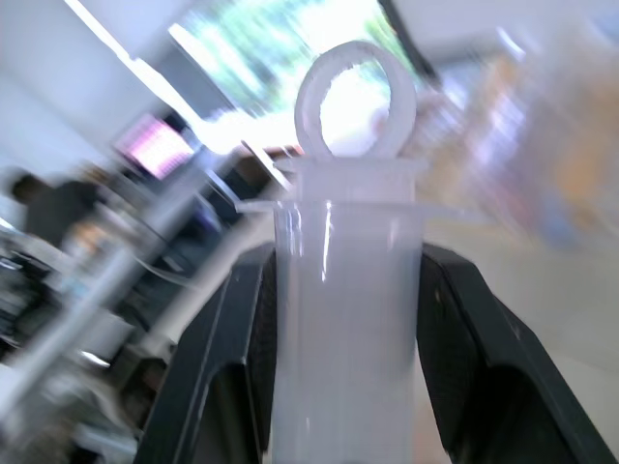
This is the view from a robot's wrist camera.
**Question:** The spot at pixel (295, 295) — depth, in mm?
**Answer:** Around 87 millimeters.

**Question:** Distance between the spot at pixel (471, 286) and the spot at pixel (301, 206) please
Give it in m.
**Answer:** Around 0.039 meters.

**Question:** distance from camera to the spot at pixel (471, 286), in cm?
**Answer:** Around 7.1 centimeters.

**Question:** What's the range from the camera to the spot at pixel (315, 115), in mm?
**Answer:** Around 92 millimeters.

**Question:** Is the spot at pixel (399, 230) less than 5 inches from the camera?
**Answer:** Yes.

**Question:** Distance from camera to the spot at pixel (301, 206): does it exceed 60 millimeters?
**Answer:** Yes.

